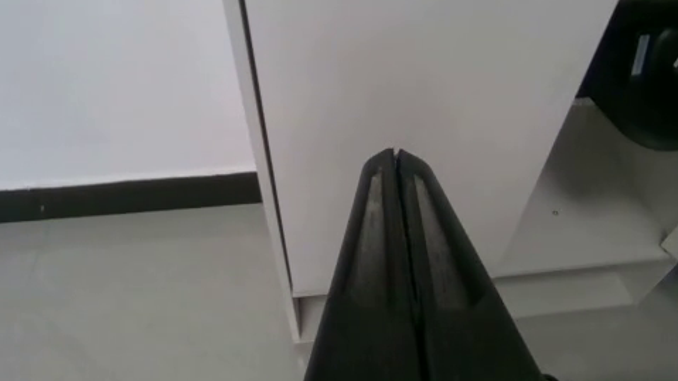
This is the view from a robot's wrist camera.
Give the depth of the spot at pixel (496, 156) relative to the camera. 36.4 centimetres
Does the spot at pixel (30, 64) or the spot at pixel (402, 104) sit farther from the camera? the spot at pixel (30, 64)
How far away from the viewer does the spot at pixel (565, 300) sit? 61.6 centimetres
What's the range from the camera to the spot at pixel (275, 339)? 59.8 centimetres
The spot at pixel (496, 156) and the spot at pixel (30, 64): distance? 53.1 centimetres
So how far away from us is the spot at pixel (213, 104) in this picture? 60.0 centimetres
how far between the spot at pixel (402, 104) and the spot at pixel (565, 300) 45.6 centimetres
